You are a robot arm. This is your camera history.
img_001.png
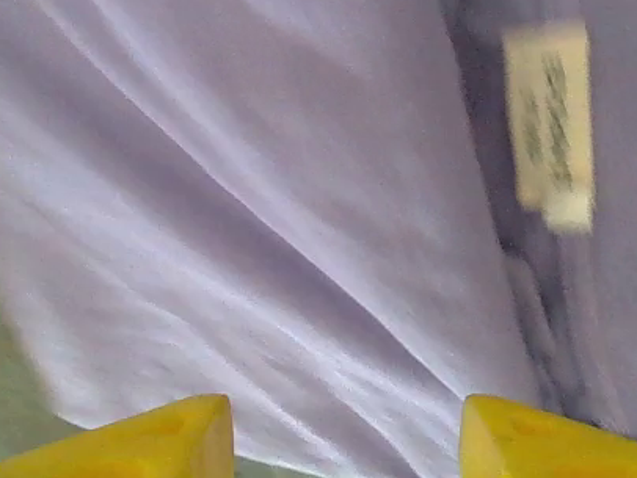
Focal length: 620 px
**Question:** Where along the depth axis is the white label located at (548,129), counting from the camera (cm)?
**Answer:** 13.1 cm.

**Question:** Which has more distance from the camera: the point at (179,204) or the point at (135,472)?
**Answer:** The point at (179,204) sits farther back.

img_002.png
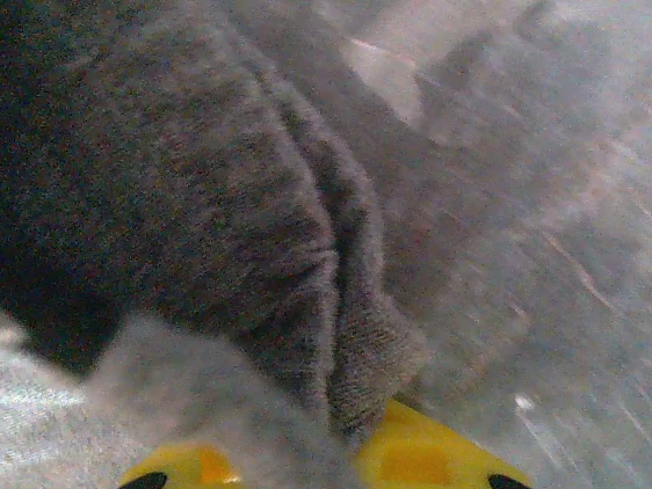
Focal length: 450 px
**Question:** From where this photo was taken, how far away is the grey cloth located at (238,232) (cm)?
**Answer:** Maybe 8.7 cm.

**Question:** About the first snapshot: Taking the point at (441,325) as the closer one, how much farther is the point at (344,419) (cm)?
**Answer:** The point at (344,419) is 5.4 cm farther back.

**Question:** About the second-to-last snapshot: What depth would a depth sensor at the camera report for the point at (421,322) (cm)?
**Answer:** The camera is 13.6 cm from the point at (421,322).

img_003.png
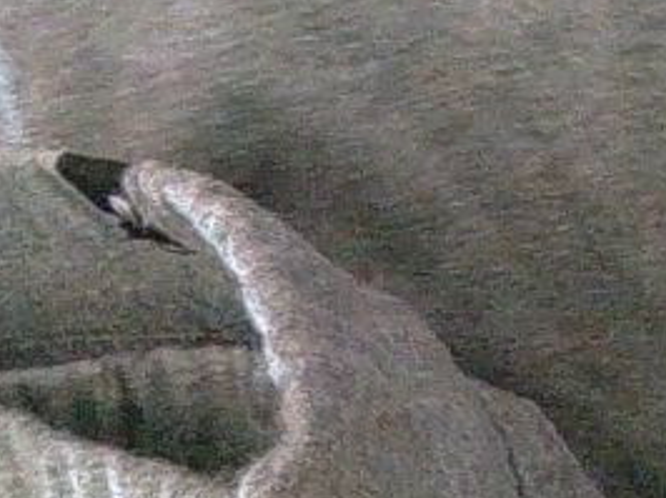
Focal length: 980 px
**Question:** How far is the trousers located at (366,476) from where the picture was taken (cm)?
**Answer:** Around 9.0 cm.

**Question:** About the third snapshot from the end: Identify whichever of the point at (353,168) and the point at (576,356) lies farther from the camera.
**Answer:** The point at (576,356) is further.

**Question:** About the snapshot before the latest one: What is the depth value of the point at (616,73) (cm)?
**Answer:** Its depth is about 6.7 cm.

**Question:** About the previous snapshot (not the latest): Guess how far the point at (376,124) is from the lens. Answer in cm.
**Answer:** Maybe 8.0 cm.

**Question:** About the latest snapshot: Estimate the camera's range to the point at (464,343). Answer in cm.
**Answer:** About 14.9 cm from the camera.

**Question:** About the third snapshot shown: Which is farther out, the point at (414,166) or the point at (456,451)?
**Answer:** The farther one is the point at (414,166).

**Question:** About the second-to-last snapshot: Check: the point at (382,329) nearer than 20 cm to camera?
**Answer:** yes

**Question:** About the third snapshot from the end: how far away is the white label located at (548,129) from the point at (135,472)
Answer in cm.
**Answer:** Best guess: 10.5 cm.

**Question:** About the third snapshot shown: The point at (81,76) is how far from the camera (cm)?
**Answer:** Roughly 18.0 cm from the viewpoint.

